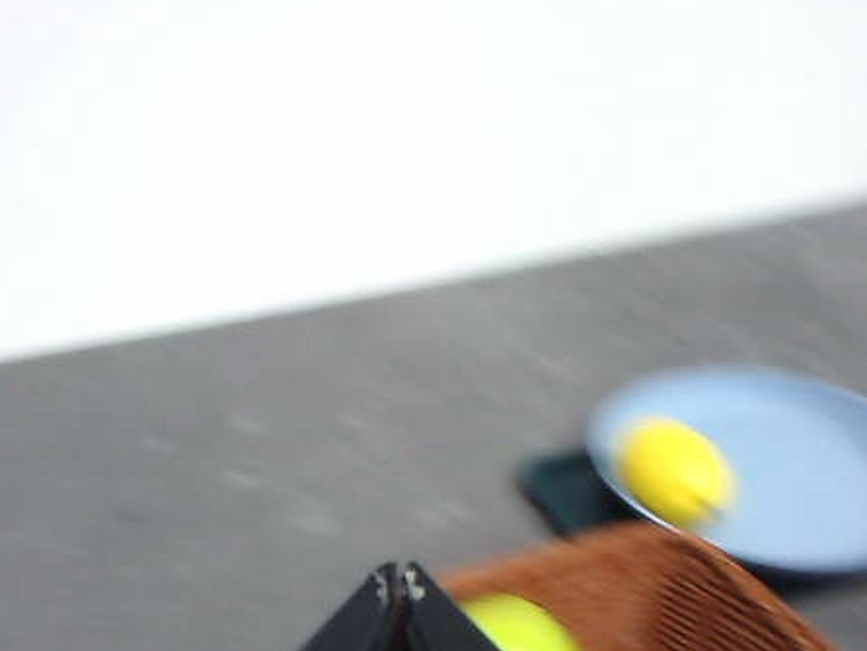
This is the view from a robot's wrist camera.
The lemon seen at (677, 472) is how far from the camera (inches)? 20.2 inches.
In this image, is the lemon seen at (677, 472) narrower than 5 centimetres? No.
